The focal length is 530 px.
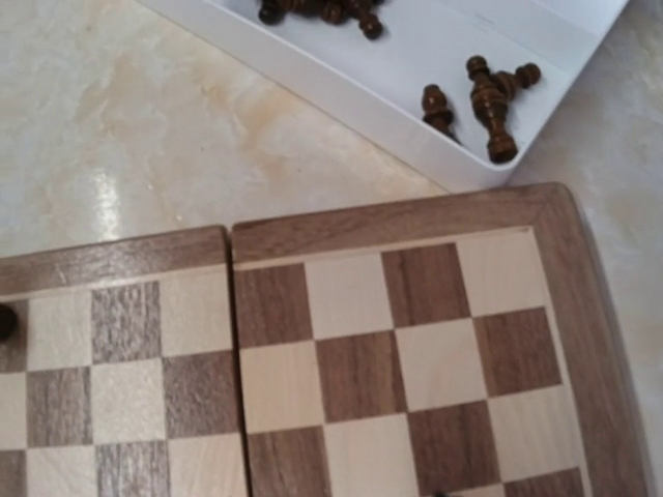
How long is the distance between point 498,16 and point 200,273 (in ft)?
0.664

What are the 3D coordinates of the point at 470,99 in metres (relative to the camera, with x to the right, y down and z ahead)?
(0.070, -0.072, 0.246)

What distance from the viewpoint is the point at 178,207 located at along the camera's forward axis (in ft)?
0.801

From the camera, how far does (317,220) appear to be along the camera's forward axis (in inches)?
8.27

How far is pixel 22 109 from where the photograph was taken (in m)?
0.272

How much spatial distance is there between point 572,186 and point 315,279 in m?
0.134

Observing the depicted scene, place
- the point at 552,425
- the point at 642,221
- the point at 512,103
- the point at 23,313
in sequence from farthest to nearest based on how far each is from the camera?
the point at 512,103, the point at 642,221, the point at 23,313, the point at 552,425

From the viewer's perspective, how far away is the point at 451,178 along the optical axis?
8.95 inches

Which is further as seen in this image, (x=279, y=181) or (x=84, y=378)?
(x=279, y=181)

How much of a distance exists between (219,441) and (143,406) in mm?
32

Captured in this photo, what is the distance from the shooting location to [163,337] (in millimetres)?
196

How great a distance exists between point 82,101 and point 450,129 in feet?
0.645

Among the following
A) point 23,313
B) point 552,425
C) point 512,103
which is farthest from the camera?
point 512,103

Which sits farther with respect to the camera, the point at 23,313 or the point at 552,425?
the point at 23,313

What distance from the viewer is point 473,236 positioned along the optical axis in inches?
8.09

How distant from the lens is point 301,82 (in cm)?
24.8

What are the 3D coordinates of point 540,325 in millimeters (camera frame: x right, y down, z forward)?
(81, 29, 192)

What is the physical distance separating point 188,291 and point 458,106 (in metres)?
0.156

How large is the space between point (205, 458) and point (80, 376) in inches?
2.36

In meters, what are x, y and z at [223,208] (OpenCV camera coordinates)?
(-0.048, -0.019, 0.243)

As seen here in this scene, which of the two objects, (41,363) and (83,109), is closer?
(41,363)

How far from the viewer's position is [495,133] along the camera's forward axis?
0.767ft

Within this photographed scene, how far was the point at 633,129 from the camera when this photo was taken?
0.248 meters
